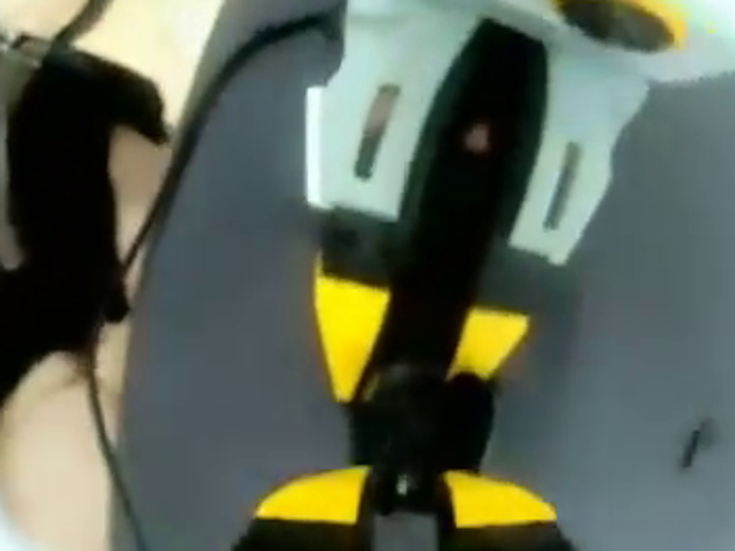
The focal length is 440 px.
<question>Could you estimate how far the point at (583,279) is from the camera?</question>
<answer>approx. 0.176 meters</answer>
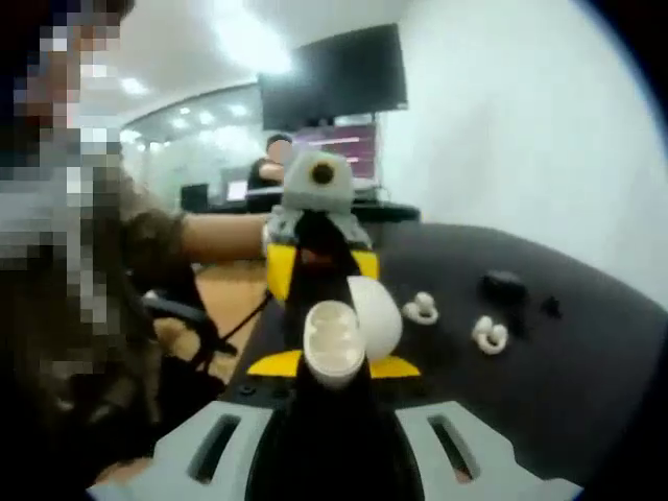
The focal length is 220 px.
<question>Could you estimate how far the open white charging case located at (336,332) is from the camera?</question>
<answer>approx. 0.095 meters</answer>
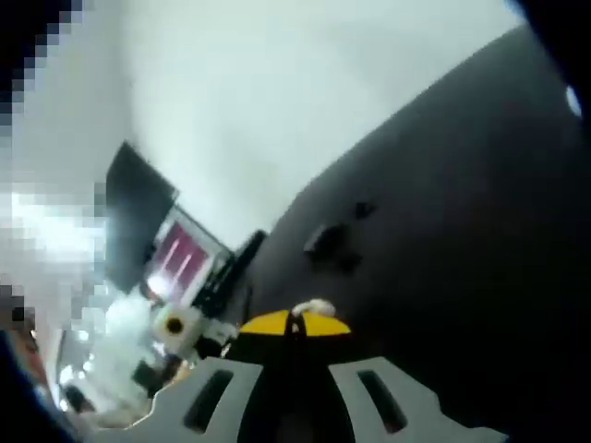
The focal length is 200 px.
<question>Could you estimate how far the point at (244,202) is from the camera?</question>
<answer>approx. 1.246 meters</answer>
